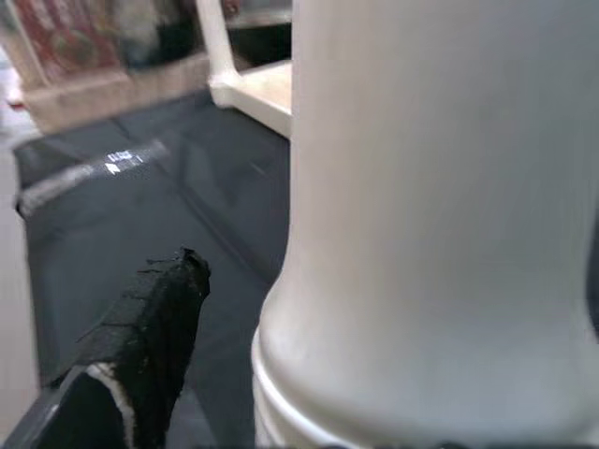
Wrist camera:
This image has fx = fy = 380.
[INFO] sensor-to-point (197, 211) distance (millimetres): 348
[INFO] 3D dist point (109, 396) to point (245, 135) (millimetres): 456
[INFO] point (109, 396) z-depth (millimetres): 60
[INFO] sensor-to-point (141, 224) distance (millimetres): 344
